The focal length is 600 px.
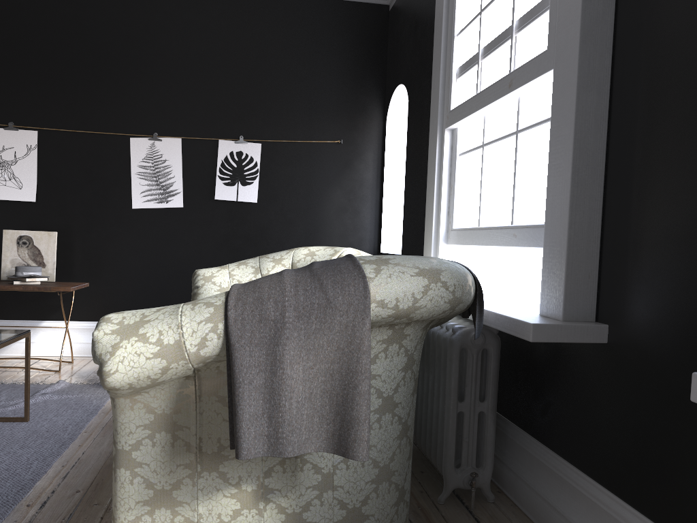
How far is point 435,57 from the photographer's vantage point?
3918 mm

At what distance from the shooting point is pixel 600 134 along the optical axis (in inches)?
87.2

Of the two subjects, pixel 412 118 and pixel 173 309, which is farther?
pixel 412 118

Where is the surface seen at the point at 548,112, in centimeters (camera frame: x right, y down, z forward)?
(87, -70, 262)

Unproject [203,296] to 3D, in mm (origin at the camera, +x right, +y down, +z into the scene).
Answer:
(-962, 153, 4013)

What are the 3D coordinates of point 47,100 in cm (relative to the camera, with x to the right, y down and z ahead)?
(-275, -158, 550)

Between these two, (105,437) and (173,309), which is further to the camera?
(105,437)

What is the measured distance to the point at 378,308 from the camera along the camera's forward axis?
1.72m

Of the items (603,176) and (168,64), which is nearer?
(603,176)

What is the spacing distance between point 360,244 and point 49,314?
9.87ft

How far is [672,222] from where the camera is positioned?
187 cm

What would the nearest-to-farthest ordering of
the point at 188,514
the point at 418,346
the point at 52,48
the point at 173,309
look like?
the point at 173,309 < the point at 188,514 < the point at 418,346 < the point at 52,48

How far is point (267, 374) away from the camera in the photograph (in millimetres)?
1622

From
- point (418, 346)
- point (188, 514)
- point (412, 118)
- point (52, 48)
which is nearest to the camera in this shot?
point (188, 514)

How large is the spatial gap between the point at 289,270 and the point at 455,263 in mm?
584

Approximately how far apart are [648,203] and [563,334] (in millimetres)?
526

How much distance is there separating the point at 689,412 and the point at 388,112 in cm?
461

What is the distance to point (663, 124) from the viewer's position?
193 centimetres

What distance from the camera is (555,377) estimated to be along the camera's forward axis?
8.34 ft

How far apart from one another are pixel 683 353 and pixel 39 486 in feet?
8.85

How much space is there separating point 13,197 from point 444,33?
161 inches

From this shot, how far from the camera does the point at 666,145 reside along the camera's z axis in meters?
1.91

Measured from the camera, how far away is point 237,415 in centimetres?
159
